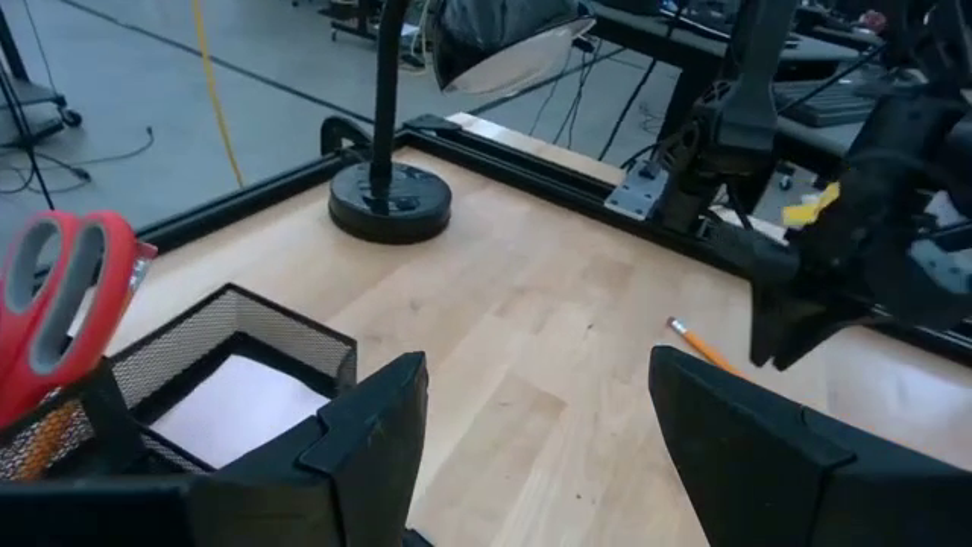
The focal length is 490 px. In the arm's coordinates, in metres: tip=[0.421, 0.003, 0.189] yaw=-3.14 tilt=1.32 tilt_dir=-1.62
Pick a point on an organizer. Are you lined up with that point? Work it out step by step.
Organizer: at (234, 325)
Going straight down, the gripper lands: below the image
Error right in the image ≈ -0.156 m
Error up in the image ≈ 0.180 m
Image right, in the arm's axes = (cos(yaw), sin(yaw)) = (cos(-3.14), sin(-3.14)) = (-1.000, -0.002)
Image up, in the arm's axes = (-sin(yaw), cos(yaw)) = (0.002, -1.000)
Move = error right × image right + error up × image up = -0.156 × (-1.000, -0.002) + 0.180 × (0.002, -1.000) = (0.156, -0.180) m
New position = tip + move = (0.421, 0.003) + (0.156, -0.180) = (0.577, -0.177) m
Distance to move = √(0.156² + (-0.180)²) = 0.238 m
Lined up (within 0.02 m)? 0.238 ≥ 0.02, so no
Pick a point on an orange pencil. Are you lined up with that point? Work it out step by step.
Orange pencil: at (687, 333)
Going straight down, the gripper lands: below the image
Error right in the image ≈ 0.207 m
Error up in the image ≈ 0.258 m
Image right, in the arm's axes = (cos(yaw), sin(yaw)) = (cos(-3.14), sin(-3.14)) = (-1.000, -0.002)
Image up, in the arm's axes = (-sin(yaw), cos(yaw)) = (0.002, -1.000)
Move = error right × image right + error up × image up = 0.207 × (-1.000, -0.002) + 0.258 × (0.002, -1.000) = (-0.206, -0.258) m
New position = tip + move = (0.421, 0.003) + (-0.206, -0.258) = (0.215, -0.255) m
Distance to move = √((-0.206)² + (-0.258)²) = 0.330 m
Lined up (within 0.02 m)? 0.330 ≥ 0.02, so no
